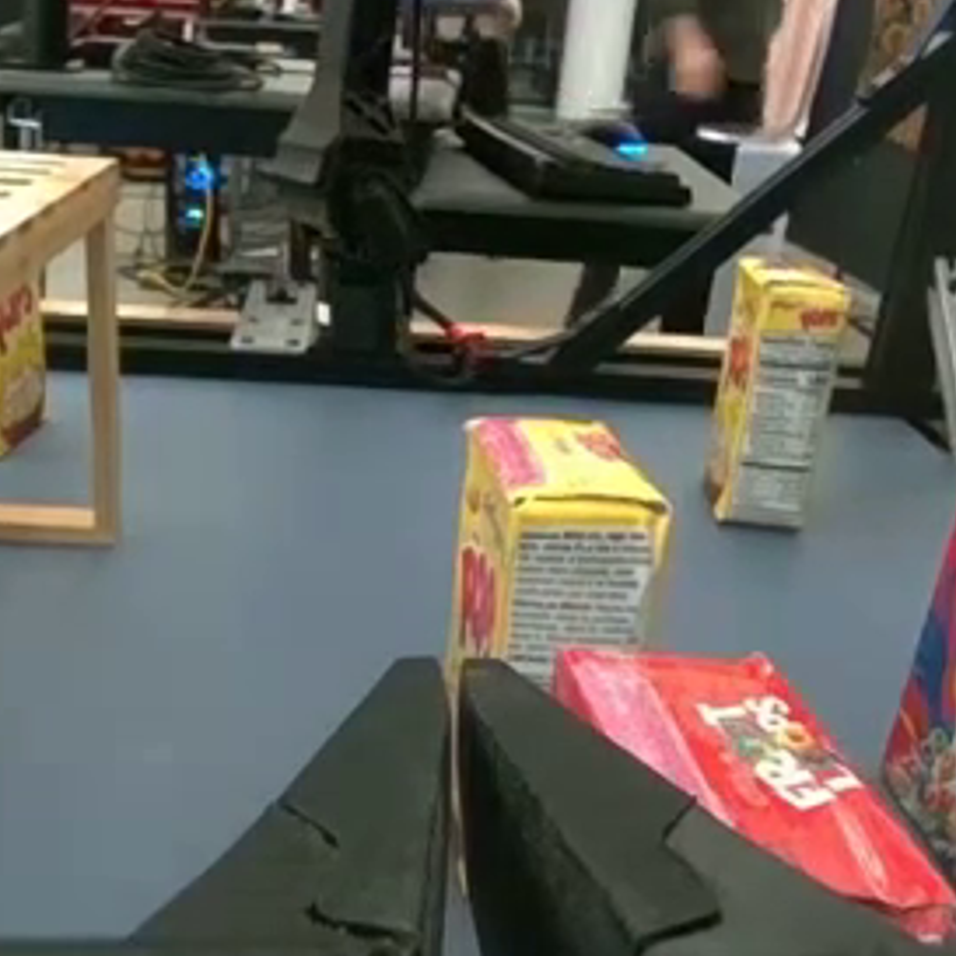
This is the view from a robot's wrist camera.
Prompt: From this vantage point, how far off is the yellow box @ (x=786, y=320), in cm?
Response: Roughly 53.3 centimeters.

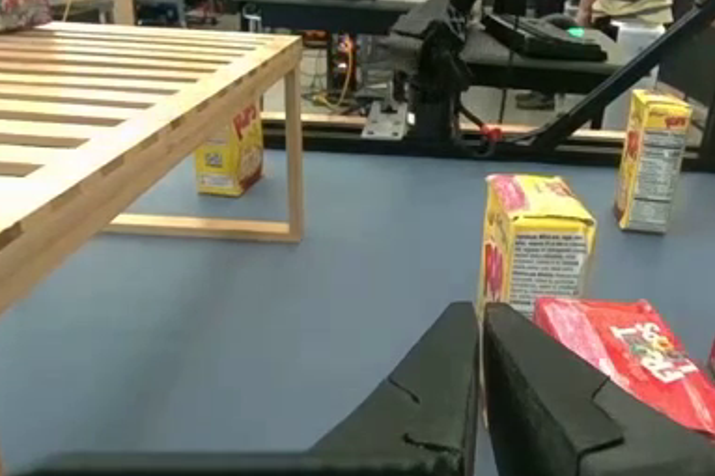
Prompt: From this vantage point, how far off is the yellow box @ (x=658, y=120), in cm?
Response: Roughly 53.2 centimeters.

